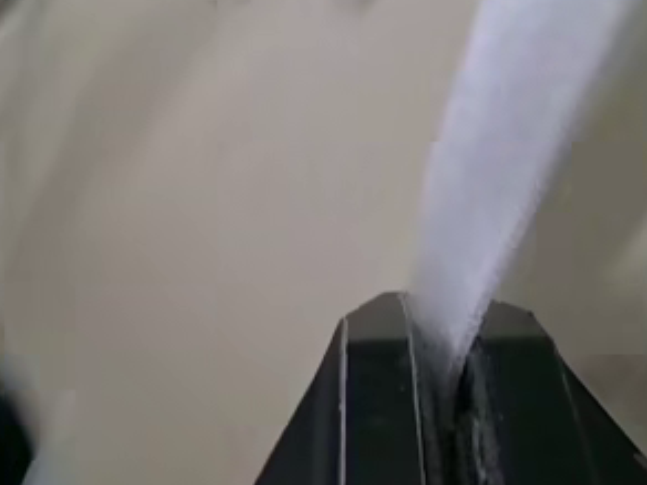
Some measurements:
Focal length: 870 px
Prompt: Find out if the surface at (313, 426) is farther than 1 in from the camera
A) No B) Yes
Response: B) Yes

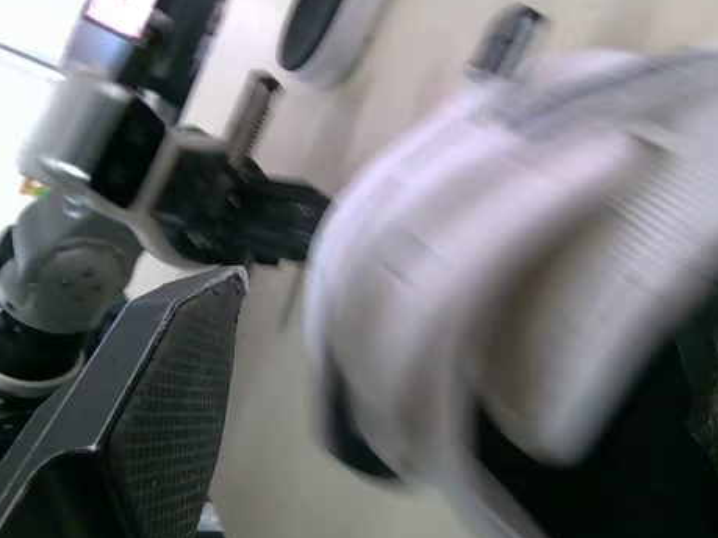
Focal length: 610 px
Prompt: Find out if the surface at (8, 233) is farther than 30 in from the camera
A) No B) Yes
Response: A) No

